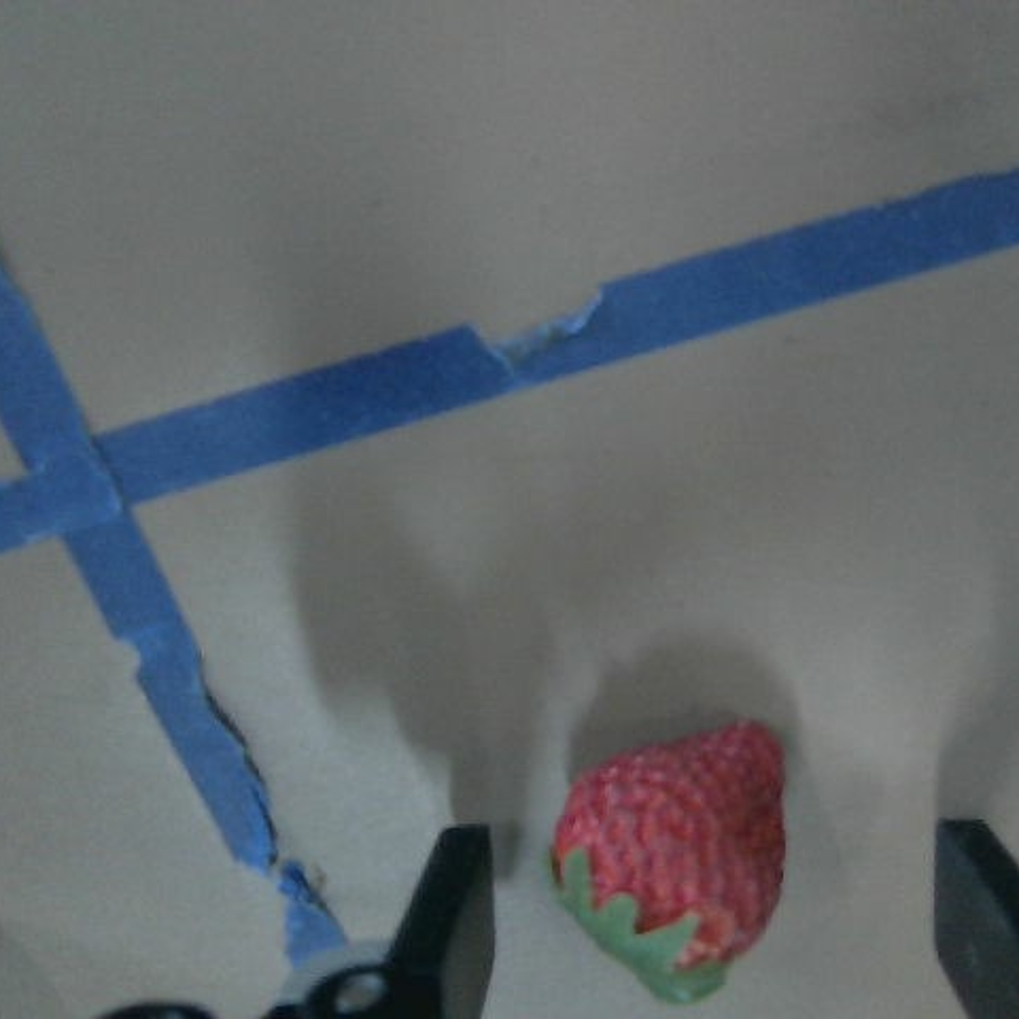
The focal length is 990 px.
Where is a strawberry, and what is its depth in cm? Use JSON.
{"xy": [667, 843], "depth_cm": 12.5}
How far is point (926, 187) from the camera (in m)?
0.120
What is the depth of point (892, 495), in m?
0.135
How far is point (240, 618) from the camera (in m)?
0.133
